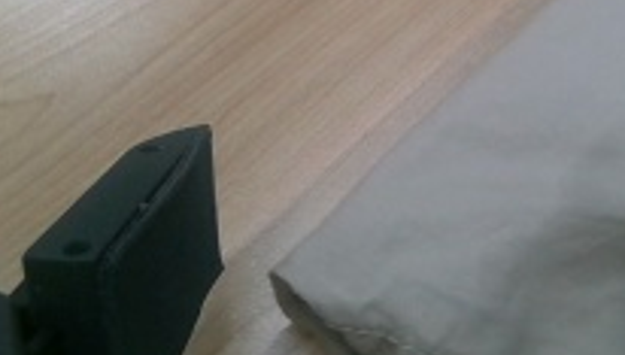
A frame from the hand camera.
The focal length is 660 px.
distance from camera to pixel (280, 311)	116 mm.
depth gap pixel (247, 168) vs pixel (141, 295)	55 mm.
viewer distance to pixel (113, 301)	68 mm.
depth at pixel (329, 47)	143 mm.
